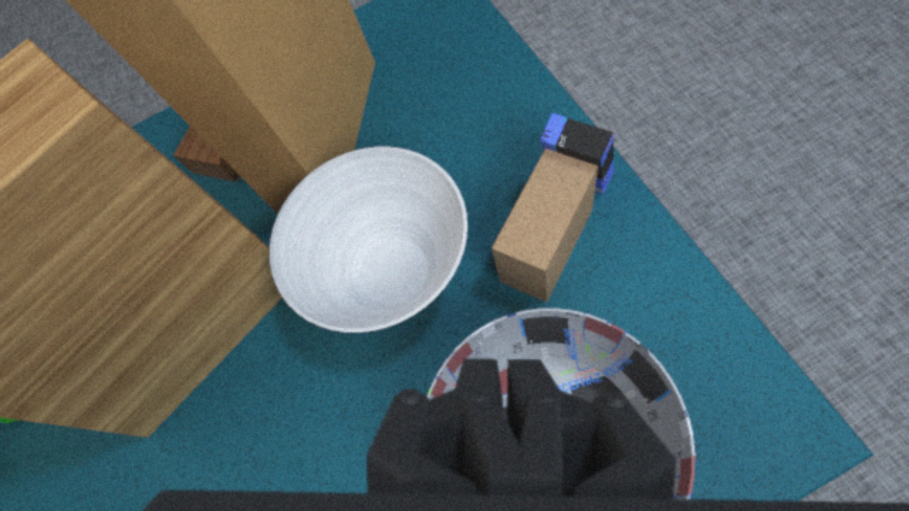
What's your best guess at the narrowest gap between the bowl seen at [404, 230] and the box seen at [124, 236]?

0.4 in

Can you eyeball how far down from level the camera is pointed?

65 deg

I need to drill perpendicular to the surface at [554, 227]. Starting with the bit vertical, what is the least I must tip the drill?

0 deg

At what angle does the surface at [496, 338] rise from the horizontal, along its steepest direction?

85 deg

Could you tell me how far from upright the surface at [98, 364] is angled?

0 deg

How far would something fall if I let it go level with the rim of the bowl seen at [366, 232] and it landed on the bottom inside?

2.9 in

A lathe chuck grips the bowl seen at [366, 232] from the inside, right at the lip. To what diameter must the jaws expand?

5.7 in

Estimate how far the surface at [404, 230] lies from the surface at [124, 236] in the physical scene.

8.3 in

